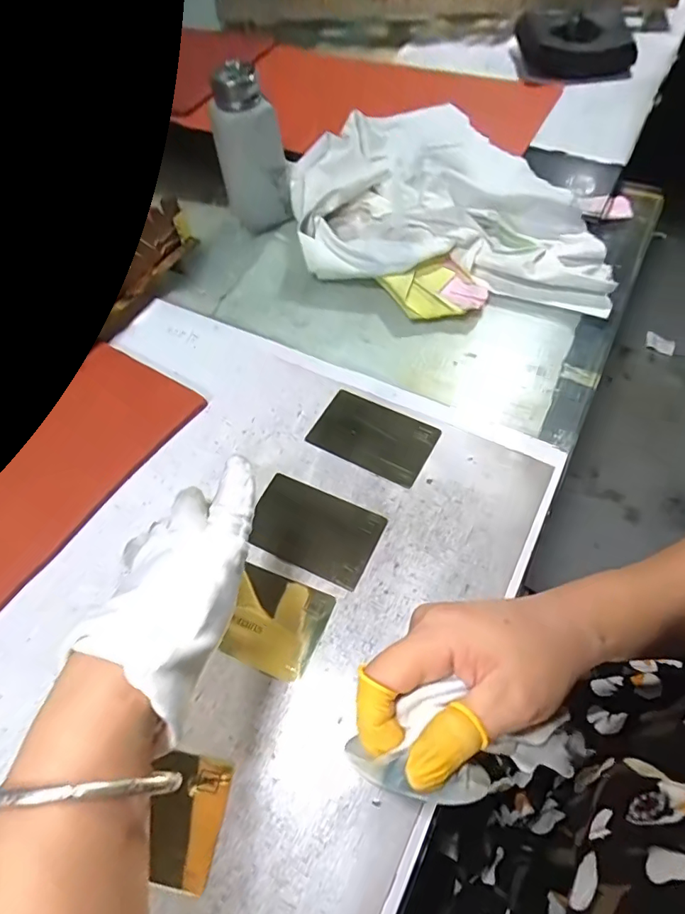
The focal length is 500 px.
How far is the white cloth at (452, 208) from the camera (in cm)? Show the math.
Edges: (291, 201), (605, 245)
Real size ≈ 30.0 cm
Size in pixels = √((605 - 291)² + (245 - 201)²) = 317 px
Distance = focal length × real size / size in pixels = 500 × 30.0 / 317 = 47.3 cm
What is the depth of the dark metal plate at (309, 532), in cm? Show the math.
Edges: (256, 504), (371, 555)
Real size ≈ 8.1 cm
Size in pixels = √((371 - 256)² + (555 - 504)²) = 126 px
Distance = focal length × real size / size in pixels = 500 × 8.1 / 126 = 32.1 cm
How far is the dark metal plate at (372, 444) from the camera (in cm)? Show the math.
Edges: (323, 412), (426, 461)
Real size ≈ 8.2 cm
Size in pixels = √((426 - 323)² + (461 - 412)²) = 114 px
Distance = focal length × real size / size in pixels = 500 × 8.2 / 114 = 36.0 cm
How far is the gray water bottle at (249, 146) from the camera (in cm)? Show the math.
Edges: (230, 60), (266, 231)
Real size ≈ 16.1 cm
Size in pixels = √((266 - 230)² + (231 - 60)²) = 175 px
Distance = focal length × real size / size in pixels = 500 × 16.1 / 175 = 46.0 cm
